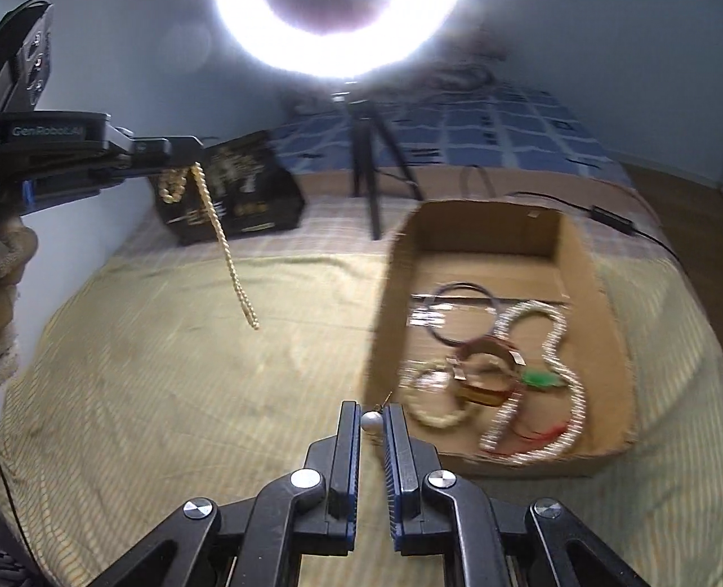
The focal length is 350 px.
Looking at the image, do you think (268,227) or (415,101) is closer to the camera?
(268,227)

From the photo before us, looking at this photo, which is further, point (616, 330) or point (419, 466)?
point (616, 330)

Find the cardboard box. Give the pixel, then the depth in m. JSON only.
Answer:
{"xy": [481, 227], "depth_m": 0.357}

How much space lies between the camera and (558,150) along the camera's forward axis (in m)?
0.64

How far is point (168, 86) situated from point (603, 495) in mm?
1048

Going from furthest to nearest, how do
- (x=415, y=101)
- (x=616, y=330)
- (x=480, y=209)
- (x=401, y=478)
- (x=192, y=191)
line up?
(x=415, y=101) → (x=192, y=191) → (x=480, y=209) → (x=616, y=330) → (x=401, y=478)

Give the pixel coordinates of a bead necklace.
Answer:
[227, 250]

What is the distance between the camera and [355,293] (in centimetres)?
36.3

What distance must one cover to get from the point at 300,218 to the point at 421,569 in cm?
47.0

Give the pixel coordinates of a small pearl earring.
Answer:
(371, 421)

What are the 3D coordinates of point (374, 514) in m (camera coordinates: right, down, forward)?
(0.009, 0.149, 0.200)

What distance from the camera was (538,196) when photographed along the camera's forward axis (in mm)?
457

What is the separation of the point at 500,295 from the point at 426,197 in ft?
0.78

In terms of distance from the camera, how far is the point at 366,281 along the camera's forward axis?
1.222ft

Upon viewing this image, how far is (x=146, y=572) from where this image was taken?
0.123 feet

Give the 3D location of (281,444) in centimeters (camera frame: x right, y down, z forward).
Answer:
(-6.4, 11.9, 25.2)

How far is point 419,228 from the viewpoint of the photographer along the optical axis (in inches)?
14.51

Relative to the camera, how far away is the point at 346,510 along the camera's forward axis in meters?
0.06

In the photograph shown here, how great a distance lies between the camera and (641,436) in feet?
0.62

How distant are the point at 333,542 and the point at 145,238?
2.311 feet
